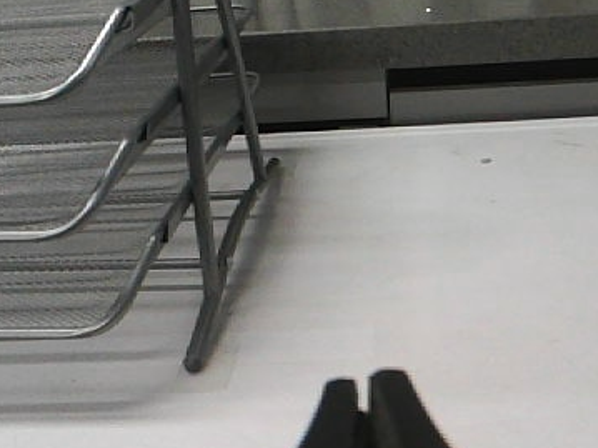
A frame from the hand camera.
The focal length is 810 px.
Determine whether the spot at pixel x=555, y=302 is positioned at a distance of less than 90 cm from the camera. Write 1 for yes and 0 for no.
1

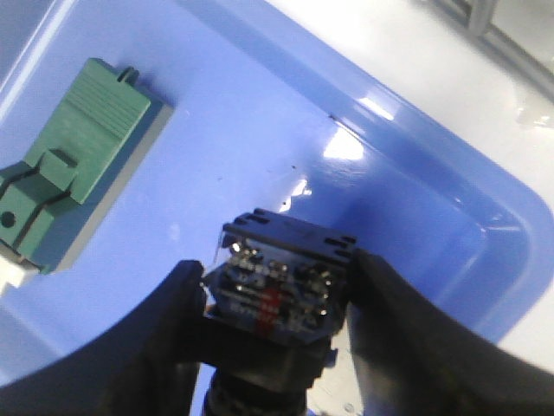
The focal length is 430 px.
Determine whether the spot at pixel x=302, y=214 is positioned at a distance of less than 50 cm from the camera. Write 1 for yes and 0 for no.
1

